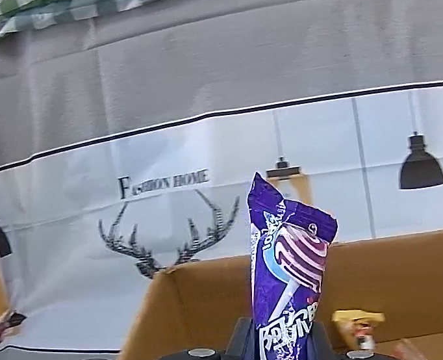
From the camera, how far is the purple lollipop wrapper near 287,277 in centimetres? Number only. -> 12
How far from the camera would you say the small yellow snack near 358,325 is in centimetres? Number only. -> 35
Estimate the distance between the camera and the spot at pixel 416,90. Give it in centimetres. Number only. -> 55
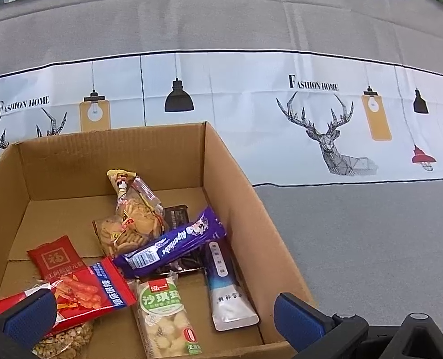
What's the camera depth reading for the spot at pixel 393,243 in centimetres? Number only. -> 44
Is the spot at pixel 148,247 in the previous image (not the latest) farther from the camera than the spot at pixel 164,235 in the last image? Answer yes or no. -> yes
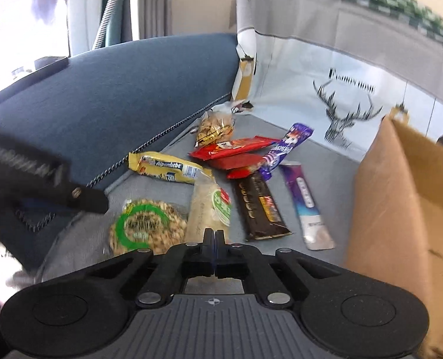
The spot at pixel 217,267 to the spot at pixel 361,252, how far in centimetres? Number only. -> 19
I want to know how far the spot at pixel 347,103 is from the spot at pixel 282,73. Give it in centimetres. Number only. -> 18
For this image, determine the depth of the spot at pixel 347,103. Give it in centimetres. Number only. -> 44
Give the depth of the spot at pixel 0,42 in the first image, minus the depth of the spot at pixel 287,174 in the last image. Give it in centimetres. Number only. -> 29
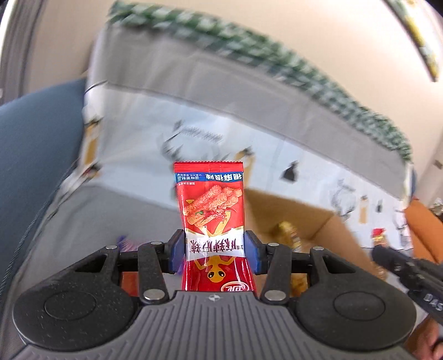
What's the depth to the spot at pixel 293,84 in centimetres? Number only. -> 55
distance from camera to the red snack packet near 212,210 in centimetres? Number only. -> 15
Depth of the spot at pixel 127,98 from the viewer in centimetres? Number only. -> 46
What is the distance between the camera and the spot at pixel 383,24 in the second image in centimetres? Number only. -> 73
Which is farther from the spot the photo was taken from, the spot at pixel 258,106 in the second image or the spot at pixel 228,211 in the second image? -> spot at pixel 258,106 in the second image
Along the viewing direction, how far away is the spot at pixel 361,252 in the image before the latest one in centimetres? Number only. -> 20
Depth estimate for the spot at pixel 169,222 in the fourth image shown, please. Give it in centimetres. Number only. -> 40
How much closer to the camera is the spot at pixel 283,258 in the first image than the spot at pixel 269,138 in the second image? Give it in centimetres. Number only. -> 55
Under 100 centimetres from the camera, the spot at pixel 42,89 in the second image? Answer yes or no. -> yes
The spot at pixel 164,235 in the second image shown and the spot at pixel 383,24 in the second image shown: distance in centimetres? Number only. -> 79
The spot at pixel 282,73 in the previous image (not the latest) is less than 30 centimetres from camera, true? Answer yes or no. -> no
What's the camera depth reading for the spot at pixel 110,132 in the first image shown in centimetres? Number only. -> 63
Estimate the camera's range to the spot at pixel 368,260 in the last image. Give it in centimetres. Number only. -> 32
